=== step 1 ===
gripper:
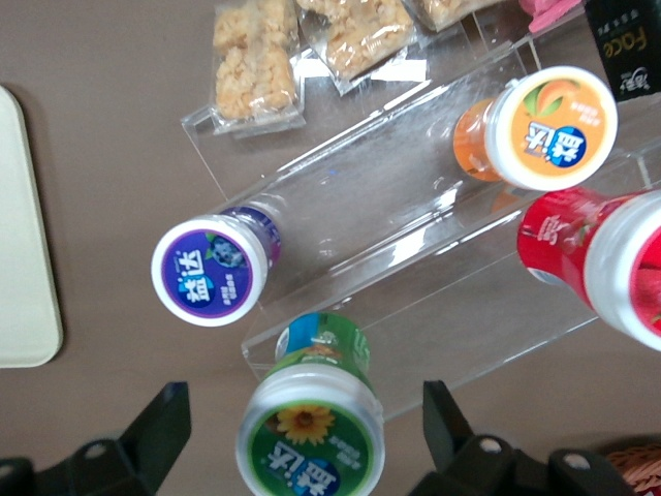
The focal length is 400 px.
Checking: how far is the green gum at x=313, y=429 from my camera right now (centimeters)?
14.0

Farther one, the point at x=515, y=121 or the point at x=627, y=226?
point at x=515, y=121

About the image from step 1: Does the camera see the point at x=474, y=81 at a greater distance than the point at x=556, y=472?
Yes

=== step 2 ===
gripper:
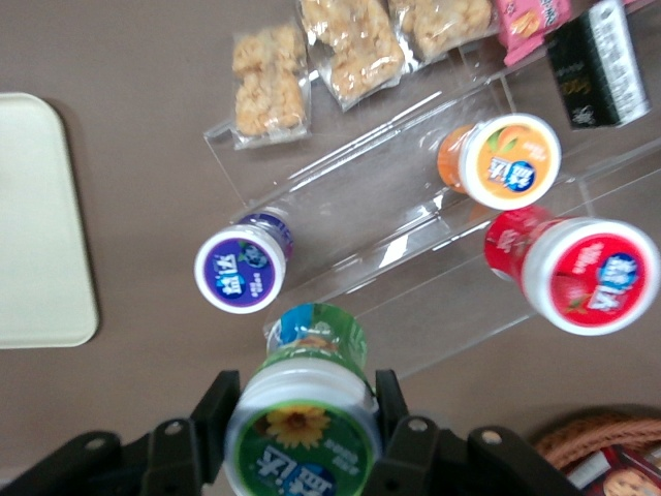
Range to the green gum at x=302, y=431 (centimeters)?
12.7

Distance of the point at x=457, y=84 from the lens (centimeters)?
37.6

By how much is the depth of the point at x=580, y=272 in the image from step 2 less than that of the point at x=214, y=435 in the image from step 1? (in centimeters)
22.1

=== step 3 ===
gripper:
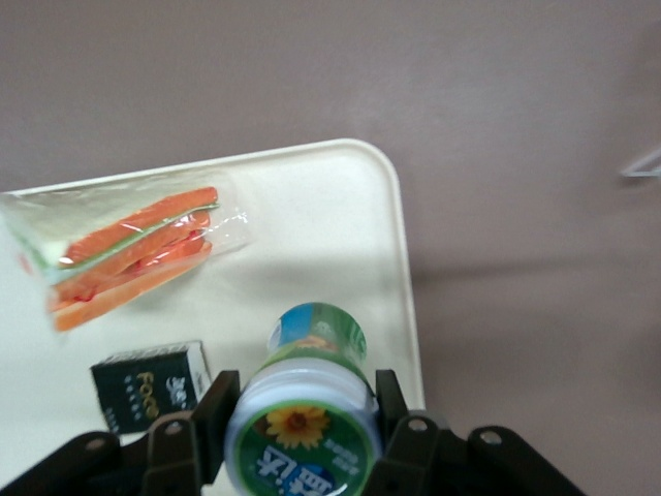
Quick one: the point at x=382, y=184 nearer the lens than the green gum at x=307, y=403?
No

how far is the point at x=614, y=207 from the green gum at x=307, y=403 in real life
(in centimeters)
24.4

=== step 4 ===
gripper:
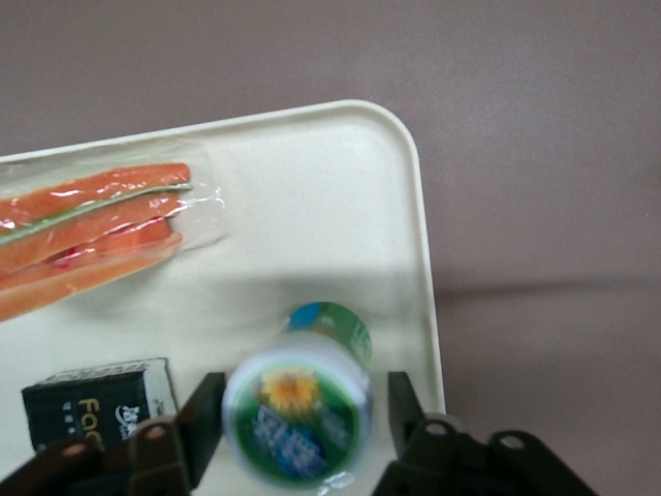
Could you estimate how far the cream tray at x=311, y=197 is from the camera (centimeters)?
21.5

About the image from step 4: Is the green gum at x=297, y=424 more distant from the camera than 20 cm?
No

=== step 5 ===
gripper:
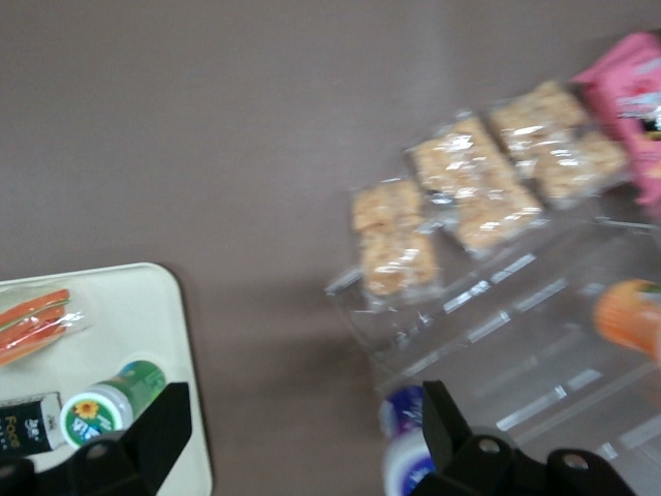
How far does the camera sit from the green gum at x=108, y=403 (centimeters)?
33.0

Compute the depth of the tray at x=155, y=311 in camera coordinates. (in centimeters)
40.5

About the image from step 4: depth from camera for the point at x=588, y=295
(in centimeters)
20.6

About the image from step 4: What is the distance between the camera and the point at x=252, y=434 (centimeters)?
13.9

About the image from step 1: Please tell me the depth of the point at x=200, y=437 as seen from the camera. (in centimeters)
40.3

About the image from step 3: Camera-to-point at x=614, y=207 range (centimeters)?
25.7

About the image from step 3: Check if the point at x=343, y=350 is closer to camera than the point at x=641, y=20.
Yes

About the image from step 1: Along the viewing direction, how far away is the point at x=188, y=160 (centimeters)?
35.5

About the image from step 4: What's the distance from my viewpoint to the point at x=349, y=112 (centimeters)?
20.6

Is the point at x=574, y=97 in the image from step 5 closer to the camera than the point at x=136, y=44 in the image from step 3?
No

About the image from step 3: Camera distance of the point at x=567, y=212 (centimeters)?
26.0

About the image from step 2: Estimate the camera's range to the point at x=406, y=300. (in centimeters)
42.3

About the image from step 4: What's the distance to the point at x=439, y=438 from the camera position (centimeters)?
9.9

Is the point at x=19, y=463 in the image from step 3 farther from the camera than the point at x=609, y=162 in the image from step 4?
Yes

